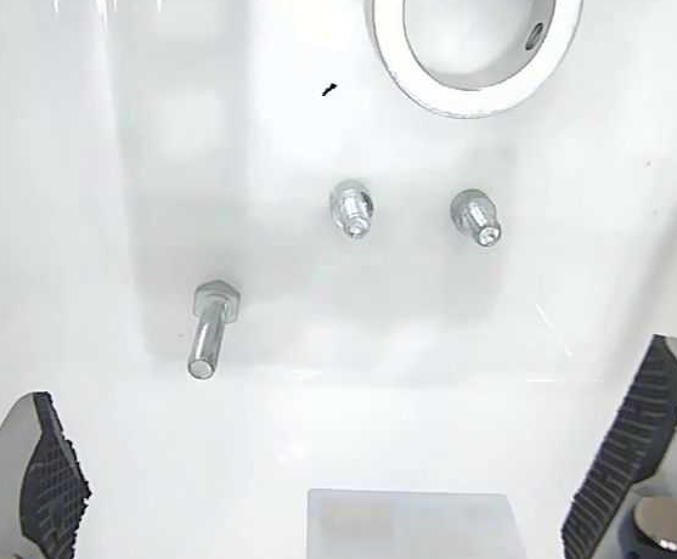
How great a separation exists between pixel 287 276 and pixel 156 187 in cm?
4.6

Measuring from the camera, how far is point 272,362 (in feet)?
0.67

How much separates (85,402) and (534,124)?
177 millimetres

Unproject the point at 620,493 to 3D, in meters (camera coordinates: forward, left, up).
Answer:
(0.086, -0.044, -0.033)

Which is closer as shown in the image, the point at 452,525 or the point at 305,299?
the point at 452,525

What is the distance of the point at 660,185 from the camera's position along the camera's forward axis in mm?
180

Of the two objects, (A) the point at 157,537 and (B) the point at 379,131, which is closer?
(B) the point at 379,131

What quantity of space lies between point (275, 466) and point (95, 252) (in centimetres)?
10.6

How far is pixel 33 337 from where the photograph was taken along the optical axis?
0.20 m

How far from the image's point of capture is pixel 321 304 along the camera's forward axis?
195mm

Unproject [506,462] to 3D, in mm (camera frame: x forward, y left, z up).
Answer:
(233, -67, -75)

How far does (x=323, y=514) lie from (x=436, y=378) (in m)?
0.07

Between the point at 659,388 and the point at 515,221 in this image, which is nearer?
the point at 659,388

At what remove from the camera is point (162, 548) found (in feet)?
0.82

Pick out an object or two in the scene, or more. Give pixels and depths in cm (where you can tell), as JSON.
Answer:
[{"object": "ring", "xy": [480, 15]}, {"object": "pale label", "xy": [416, 535], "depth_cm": 15.5}]

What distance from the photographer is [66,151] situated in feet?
0.56

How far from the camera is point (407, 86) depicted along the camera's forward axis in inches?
5.89

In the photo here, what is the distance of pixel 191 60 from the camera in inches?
6.29
